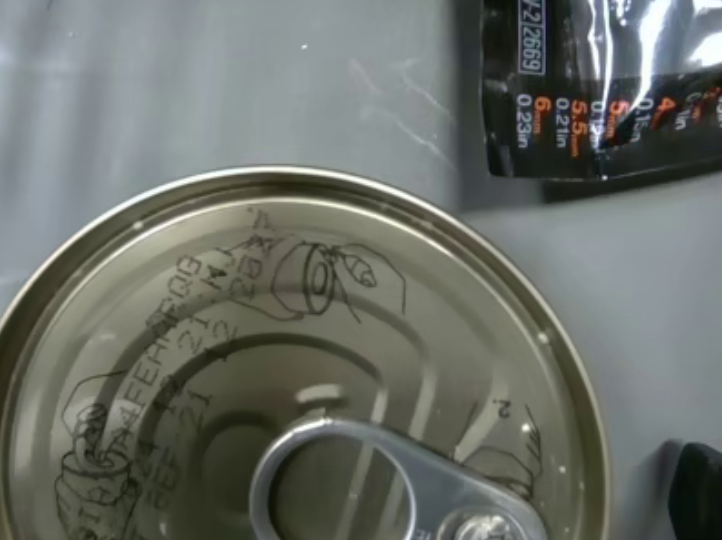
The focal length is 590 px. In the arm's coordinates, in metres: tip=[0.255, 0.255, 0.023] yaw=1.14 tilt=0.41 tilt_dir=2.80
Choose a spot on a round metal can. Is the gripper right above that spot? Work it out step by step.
Round metal can: at (273, 295)
Where the gripper would land: (371, 478)
Error right in the image ≈ -0.010 m
Error up in the image ≈ 0.032 m
Image right, in the arm's axes = (cos(yaw), sin(yaw)) = (cos(1.14), sin(1.14)) = (0.418, 0.909)
Image up, in the arm's axes = (-sin(yaw), cos(yaw)) = (-0.909, 0.418)
Move = error right × image right + error up × image up = -0.010 × (0.418, 0.909) + 0.032 × (-0.909, 0.418) = (-0.033, 0.004) m
Target = tip + move = (0.255, 0.255) + (-0.033, 0.004) = (0.222, 0.259) m
Length of the move = √((-0.033)² + 0.004²) = 0.033 m
Lined up (within 0.02 m)? 0.033 ≥ 0.02, so no
